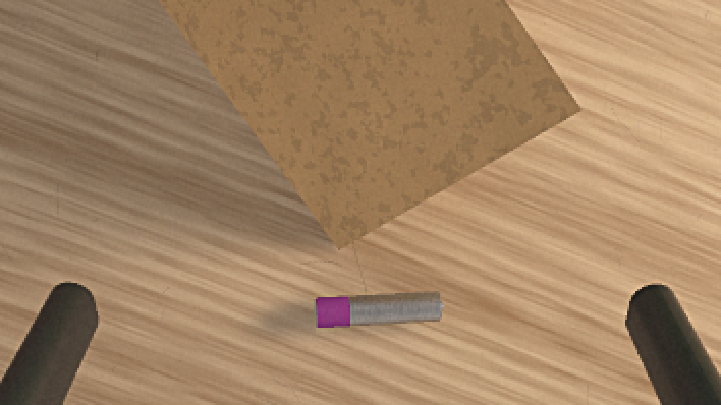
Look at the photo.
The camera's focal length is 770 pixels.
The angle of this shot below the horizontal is 84°.
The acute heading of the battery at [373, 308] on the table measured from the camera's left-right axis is 2°.
